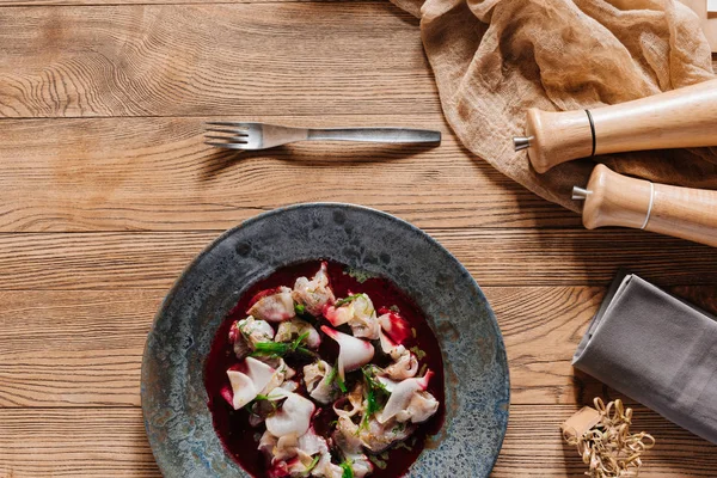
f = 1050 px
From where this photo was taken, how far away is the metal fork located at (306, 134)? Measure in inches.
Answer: About 34.9 in.
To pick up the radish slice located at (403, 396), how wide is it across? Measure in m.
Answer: Looks like 0.028 m.
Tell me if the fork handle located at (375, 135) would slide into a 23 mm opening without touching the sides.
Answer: yep
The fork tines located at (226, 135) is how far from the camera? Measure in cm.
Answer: The depth is 89.6 cm.
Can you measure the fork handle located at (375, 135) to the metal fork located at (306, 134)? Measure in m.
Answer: Close to 0.058 m.
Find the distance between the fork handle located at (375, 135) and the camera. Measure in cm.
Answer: 88.4 cm from the camera.
